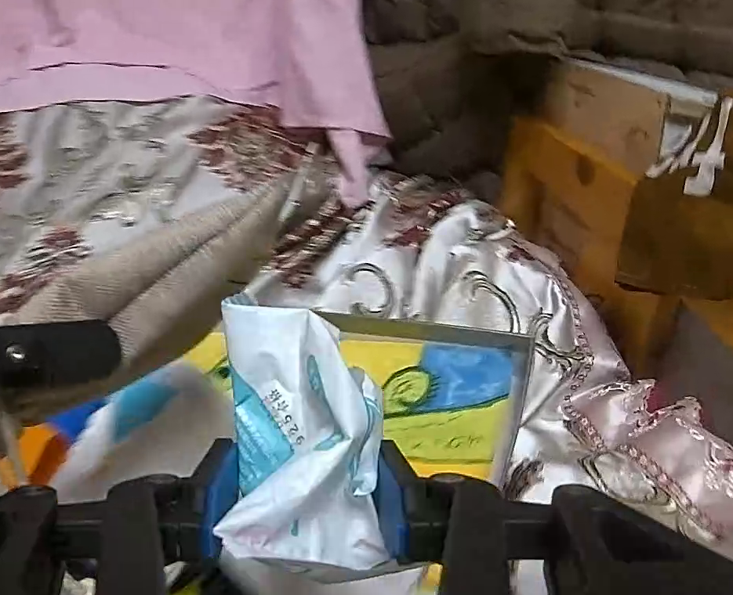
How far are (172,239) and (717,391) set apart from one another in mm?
337

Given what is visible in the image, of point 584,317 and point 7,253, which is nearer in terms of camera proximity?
point 584,317

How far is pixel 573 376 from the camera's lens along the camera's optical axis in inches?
15.08

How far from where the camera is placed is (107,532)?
72mm

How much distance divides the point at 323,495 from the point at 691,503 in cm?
24.3

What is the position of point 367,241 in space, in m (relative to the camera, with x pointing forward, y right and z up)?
(0.597, 0.001, 0.057)

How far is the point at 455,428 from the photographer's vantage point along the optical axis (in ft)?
1.18

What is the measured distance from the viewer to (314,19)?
2.155ft

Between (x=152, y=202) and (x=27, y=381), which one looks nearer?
(x=27, y=381)

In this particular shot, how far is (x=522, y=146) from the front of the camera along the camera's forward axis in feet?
1.99

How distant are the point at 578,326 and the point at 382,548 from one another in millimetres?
332

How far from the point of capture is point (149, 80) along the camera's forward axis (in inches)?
28.67

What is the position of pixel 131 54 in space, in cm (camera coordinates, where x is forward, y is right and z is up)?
(76.8, -34.4, 37.0)

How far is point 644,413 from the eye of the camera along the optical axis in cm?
35.7

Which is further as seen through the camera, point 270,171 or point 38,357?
point 270,171

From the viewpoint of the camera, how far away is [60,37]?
0.78m

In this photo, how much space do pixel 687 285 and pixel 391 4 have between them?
529 millimetres

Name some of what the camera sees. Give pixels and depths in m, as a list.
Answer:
- pouch (172, 273): 0.177 m
